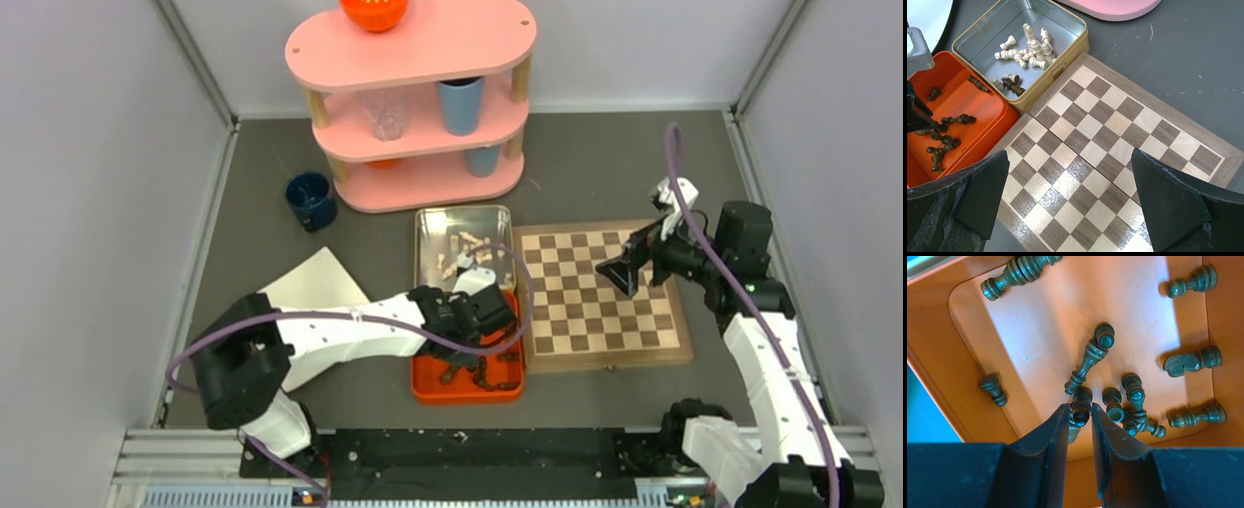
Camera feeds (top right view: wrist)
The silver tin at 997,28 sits 41 centimeters from the camera.
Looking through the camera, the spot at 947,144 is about 35 centimeters away.
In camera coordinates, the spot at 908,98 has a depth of 24 centimeters.
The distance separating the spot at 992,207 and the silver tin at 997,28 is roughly 40 centimeters.
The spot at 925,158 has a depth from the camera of 36 centimeters.
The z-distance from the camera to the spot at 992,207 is 12 centimeters.
